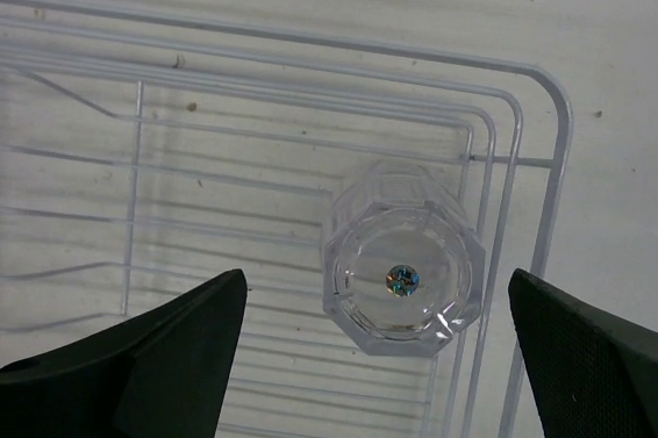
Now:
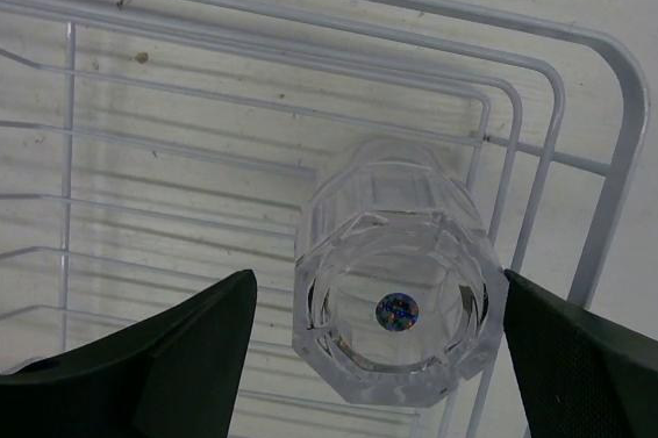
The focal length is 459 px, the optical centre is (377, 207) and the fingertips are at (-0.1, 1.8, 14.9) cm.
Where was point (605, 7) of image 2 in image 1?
[559, 50]
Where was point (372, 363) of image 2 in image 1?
[386, 323]
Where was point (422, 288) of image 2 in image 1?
[421, 262]
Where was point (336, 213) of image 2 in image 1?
[351, 209]
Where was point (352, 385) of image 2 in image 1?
[372, 342]
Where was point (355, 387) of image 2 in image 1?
[374, 344]
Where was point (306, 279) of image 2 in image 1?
[332, 254]
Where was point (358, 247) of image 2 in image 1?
[369, 229]
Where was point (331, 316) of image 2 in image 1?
[352, 285]
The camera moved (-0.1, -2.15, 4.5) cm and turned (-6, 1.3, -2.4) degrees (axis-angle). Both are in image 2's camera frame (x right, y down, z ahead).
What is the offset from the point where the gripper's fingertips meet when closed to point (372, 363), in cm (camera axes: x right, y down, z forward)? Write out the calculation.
Match in image 1: (386, 323)
Lens distortion: small
With the camera's turn undone = (386, 323) rotated by (6, -1.3, 2.4) degrees = (372, 273)
Shift in y = 273 − 363 = -90 px
Pixels from centre = 273 − 207 = 66 px
Depth = (focal length × move down − pixels from centre × move ahead) ÷ shift = (459 × (-2.15) − 66 × 4.5) ÷ (-90) = (-986.85 − 297) ÷ (-90) = -1283.85 ÷ (-90) = 14.3 cm
Right of the camera = (x − centre x) × depth ÷ focal length = (372 − 377) × 14.3 ÷ 459 = -0.2 cm
Down from the camera = (y − centre y) × depth ÷ focal length = (363 − 207) × 14.3 ÷ 459 = 4.9 cm
Offset = (right, down, depth) − fingertips = (-0.2, 4.9, 14.3) − (-0.1, 1.8, 14.9) = (-0.1, 3.1, -0.6) cm
Between the fingers? maybe
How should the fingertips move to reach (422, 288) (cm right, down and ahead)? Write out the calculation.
Match in image 1: (421, 262)
Lens distortion: small
With the camera's turn undone = (421, 262) rotated by (6, -1.3, 2.4) degrees = (409, 215)
Shift in y = 215 − 288 = -73 px
Pixels from centre = 215 − 207 = 8 px
Depth = (focal length × move down − pixels from centre × move ahead) ÷ shift = (459 × (-2.15) − 8 × 4.5) ÷ (-73) = (-986.85 − 36) ÷ (-73) = -1022.85 ÷ (-73) = 14.0 cm
Right of the camera = (x − centre x) × depth ÷ focal length = (422 − 377) × 14.0 ÷ 459 = 1.4 cm
Down from the camera = (y − centre y) × depth ÷ focal length = (288 − 207) × 14.0 ÷ 459 = 2.5 cm
Offset = (right, down, depth) − fingertips = (1.4, 2.5, 14.0) − (-0.1, 1.8, 14.9) = (1.5, 0.7, -0.9) cm
Between the fingers? yes
